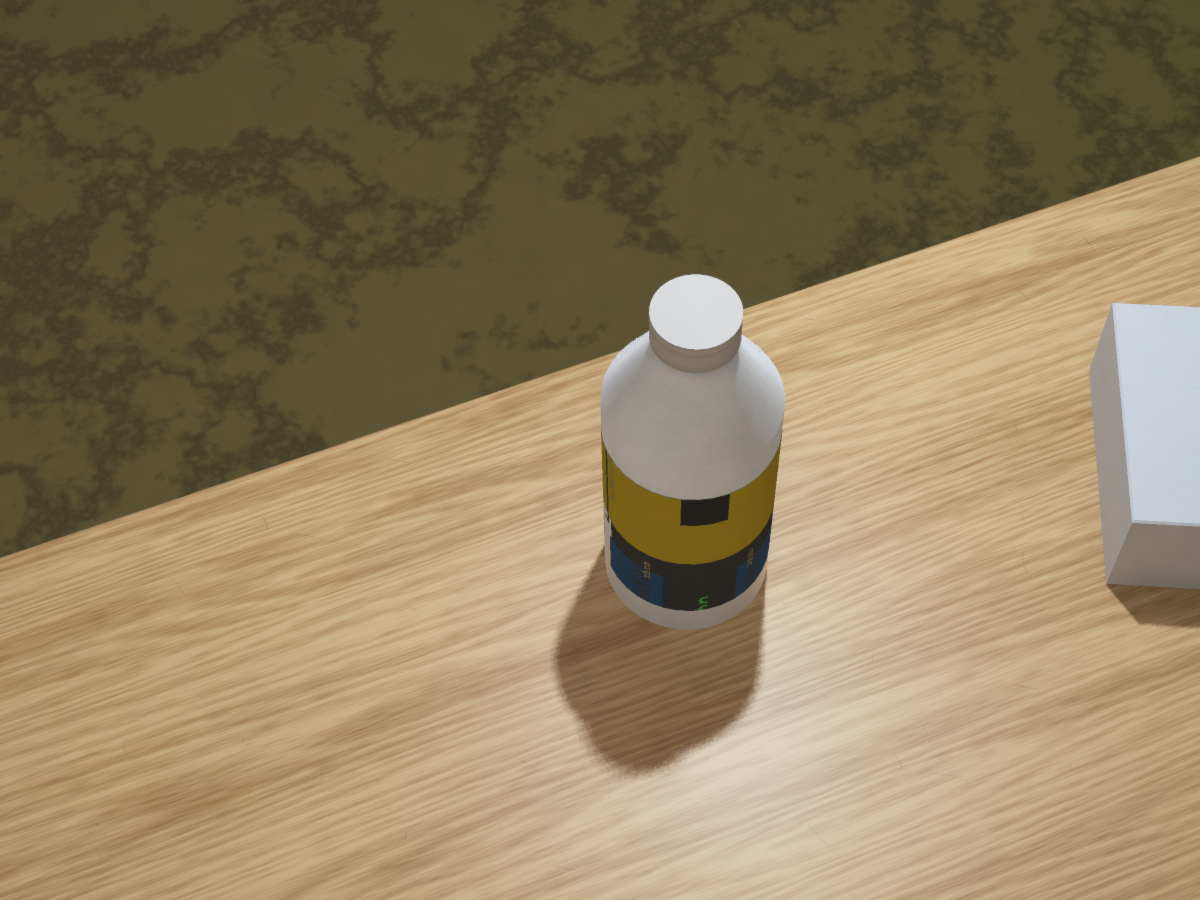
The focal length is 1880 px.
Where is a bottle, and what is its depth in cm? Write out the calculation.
Location: (690, 459)
Endpoints: (602, 452), (779, 452)
Size in the image = 779 − 602 = 177 px
Physical size ≈ 6.0 cm
Distance from the camera = focal length × physical size ÷ size in the image = 1880 × 6.0 ÷ 177 = 63.7 cm
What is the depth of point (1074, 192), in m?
1.911
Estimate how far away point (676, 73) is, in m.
2.012
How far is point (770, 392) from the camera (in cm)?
63.0
